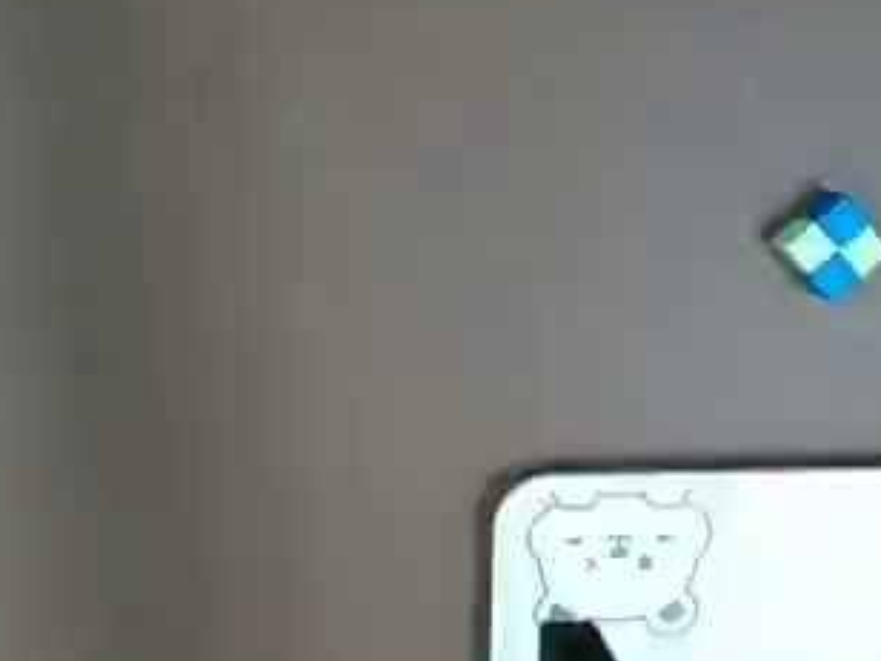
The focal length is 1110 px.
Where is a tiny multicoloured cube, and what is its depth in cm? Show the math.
Position in the image: (830, 244)
Endpoints: (798, 208), (864, 275)
Apparent size = sqrt((864 - 798)^2 + (275 - 208)^2) = 94 px
Actual size: about 4.7 cm
Depth = focal length * actual size / apparent size = 1110 * 4.7 / 94 = 55.5 cm
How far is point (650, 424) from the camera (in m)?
0.601
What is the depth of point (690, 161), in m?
0.575
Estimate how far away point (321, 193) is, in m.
0.580
